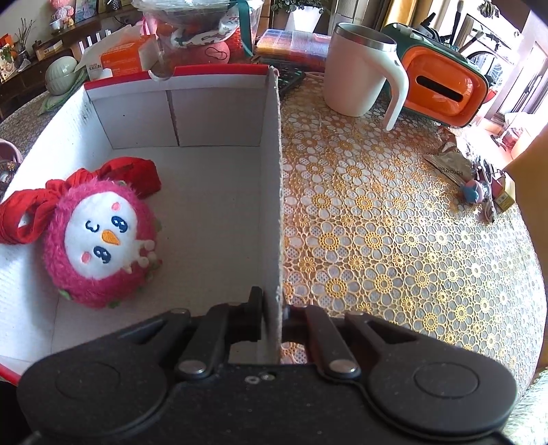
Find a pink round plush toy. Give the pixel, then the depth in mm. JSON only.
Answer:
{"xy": [103, 243], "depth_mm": 132}

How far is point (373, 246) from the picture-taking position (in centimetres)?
20.4

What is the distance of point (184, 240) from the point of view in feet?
0.60

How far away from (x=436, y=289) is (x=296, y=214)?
0.463 ft

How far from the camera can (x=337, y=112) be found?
0.29m

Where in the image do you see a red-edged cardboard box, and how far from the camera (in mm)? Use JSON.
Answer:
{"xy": [212, 116], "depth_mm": 196}

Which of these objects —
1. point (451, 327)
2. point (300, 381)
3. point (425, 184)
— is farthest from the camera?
point (425, 184)

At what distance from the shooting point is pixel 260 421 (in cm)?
3.8

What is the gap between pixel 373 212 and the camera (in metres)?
0.22

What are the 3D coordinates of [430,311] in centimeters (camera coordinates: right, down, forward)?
(12.5, 6.1, 17.2)

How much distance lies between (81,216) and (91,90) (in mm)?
128

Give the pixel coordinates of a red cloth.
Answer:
(31,212)

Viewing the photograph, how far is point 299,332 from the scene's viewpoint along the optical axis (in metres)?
0.09

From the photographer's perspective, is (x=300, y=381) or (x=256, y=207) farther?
(x=256, y=207)

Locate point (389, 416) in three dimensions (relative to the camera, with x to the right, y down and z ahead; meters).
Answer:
(0.022, 0.035, 0.036)

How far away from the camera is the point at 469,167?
9.43 inches

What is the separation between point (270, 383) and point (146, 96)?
0.726ft

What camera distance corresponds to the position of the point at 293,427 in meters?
0.04

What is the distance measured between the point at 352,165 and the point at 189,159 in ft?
0.54

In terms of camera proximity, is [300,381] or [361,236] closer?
[300,381]

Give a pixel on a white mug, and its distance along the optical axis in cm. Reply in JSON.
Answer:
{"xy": [360, 72], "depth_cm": 22.6}
